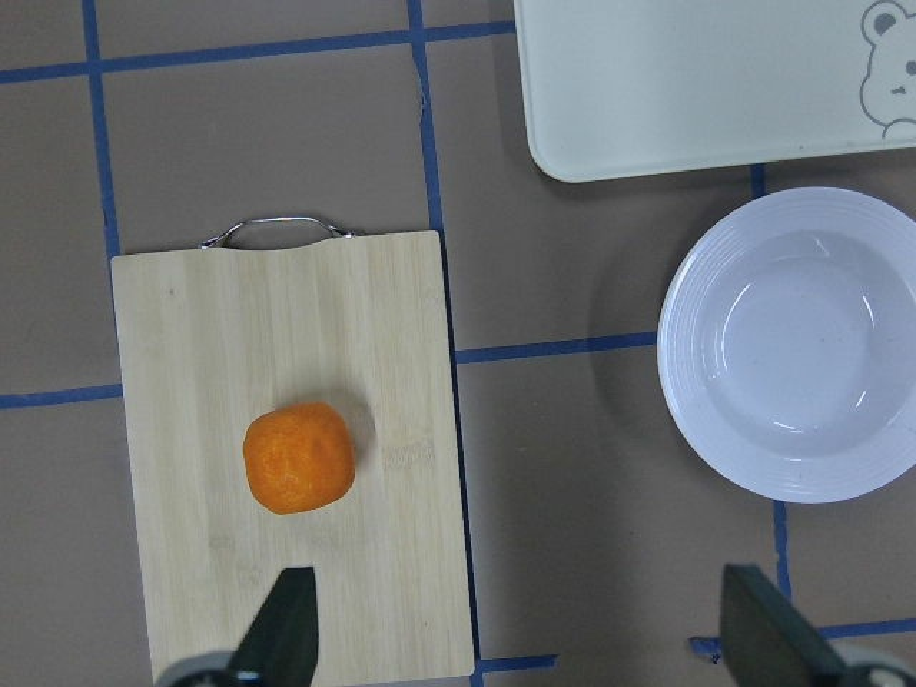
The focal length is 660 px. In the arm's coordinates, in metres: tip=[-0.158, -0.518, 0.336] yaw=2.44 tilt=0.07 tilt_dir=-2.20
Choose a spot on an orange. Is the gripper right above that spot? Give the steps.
Orange: at (296, 458)
Spot straight below the gripper: (481, 404)
Gap right in the image ≈ -0.121 m
Gap up in the image ≈ -0.025 m
Image right, in the arm's axes = (cos(yaw), sin(yaw)) = (cos(2.44), sin(2.44)) = (-0.764, 0.645)
Image up, in the arm's axes = (-sin(yaw), cos(yaw)) = (-0.645, -0.764)
Move = gap right * image right + gap up * image up = -0.121 * (-0.764, 0.645) + (-0.025) * (-0.645, -0.764) = (0.109, -0.059) m
Target = tip + move = (-0.158, -0.518) + (0.109, -0.059) = (-0.049, -0.577) m
Distance to move = sqrt(0.109^2 + (-0.059)^2) = 0.124 m
Lined up (within 0.02 m)? 0.124 >= 0.02, so no
